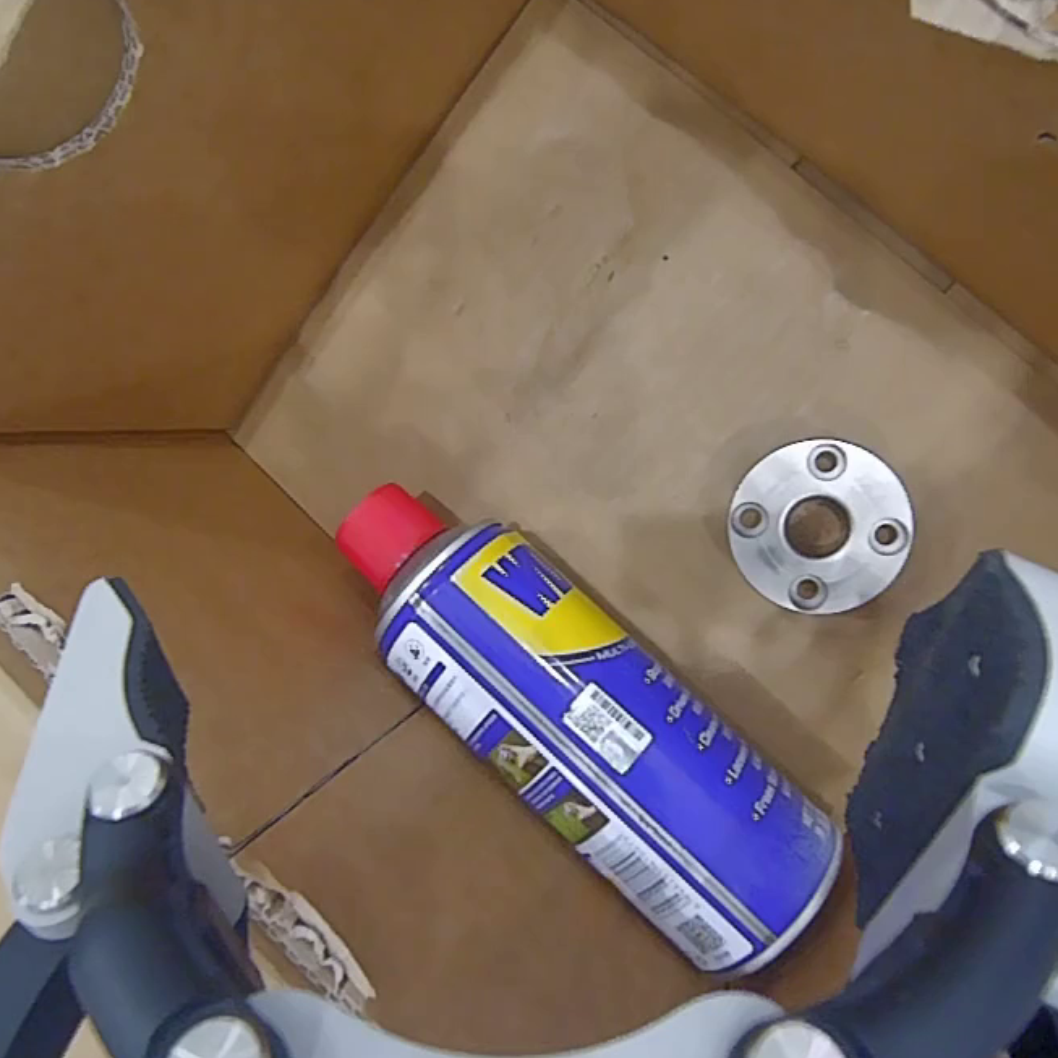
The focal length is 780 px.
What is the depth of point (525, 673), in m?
0.241
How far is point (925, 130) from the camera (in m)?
0.170
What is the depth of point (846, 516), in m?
0.245
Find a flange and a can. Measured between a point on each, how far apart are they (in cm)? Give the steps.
Flange: pixel (823, 525), depth ~ 25.0 cm
Can: pixel (608, 733), depth ~ 23.8 cm
Difference across the image ~ 9.6 cm
Depth difference = 25.0 - 23.8 = 1.2 cm
Distance = sqrt(difference across the image**2 + depth difference**2) = sqrt(9.6**2 + 1.2**2) = 9.7 cm
